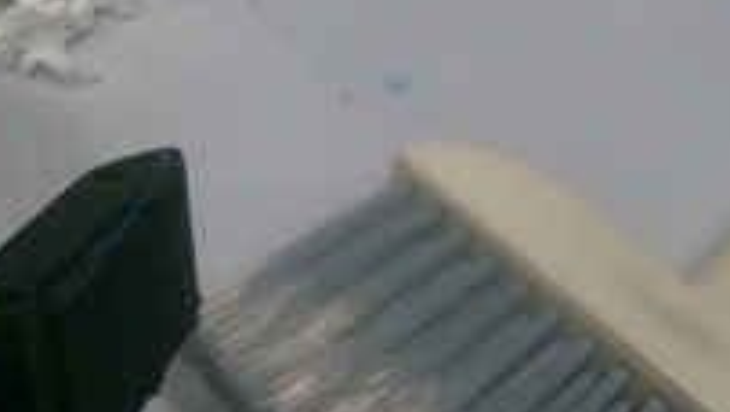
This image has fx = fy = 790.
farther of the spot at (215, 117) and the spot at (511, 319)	The spot at (215, 117)
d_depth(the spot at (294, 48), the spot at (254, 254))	7 cm
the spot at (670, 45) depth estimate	33 cm
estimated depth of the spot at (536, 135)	26 cm
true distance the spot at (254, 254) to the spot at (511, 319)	6 cm
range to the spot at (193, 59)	24 cm
